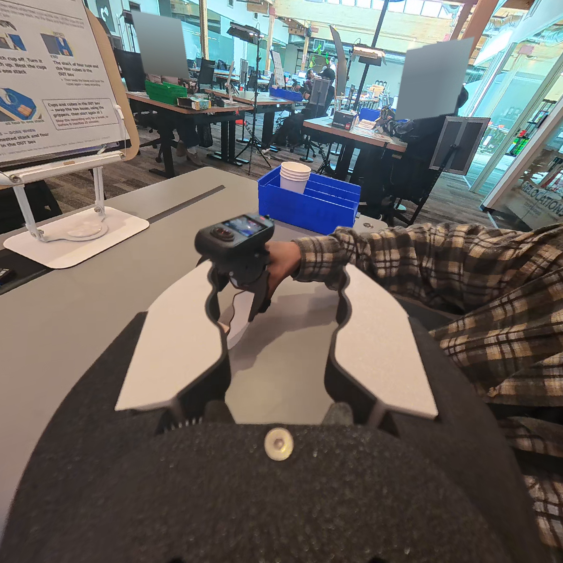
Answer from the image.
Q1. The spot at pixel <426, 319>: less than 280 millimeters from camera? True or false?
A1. False

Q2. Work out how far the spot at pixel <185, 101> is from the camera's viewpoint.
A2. 2080 millimeters

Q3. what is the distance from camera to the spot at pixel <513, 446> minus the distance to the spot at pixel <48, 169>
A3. -102 millimeters

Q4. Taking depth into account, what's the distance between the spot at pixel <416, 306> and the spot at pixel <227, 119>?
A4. 2923 millimeters

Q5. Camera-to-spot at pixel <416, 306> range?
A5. 567 millimeters

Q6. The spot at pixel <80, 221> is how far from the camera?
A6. 547 millimeters

